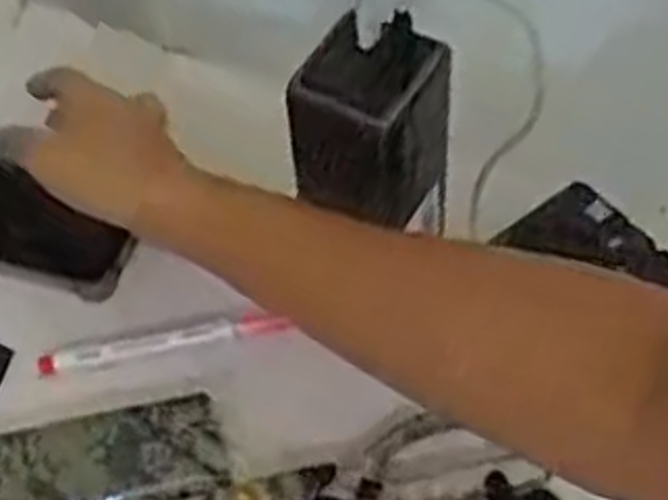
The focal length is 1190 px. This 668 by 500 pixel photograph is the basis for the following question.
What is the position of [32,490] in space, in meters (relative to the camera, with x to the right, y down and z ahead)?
(-0.133, 0.106, 0.512)

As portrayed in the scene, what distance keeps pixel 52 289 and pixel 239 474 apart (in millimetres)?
136

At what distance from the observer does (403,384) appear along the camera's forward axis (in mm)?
448

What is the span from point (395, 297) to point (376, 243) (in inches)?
0.83

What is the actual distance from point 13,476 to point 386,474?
0.540ft

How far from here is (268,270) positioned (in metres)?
0.466

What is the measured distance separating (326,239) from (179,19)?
412 millimetres

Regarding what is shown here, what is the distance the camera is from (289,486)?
1.633 ft

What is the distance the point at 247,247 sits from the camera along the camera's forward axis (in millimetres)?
468

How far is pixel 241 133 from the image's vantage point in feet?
2.239

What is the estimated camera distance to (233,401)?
0.535 metres

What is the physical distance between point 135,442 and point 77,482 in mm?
32

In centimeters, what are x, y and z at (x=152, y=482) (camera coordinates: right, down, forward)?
(-7.9, 10.1, 50.8)

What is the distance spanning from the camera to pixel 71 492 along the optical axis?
20.19 inches

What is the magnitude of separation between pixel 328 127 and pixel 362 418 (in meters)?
0.131

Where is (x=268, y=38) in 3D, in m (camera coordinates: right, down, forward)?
(-0.044, -0.138, 0.797)

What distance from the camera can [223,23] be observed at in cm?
80.2

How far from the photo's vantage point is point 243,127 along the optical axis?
2.227 ft
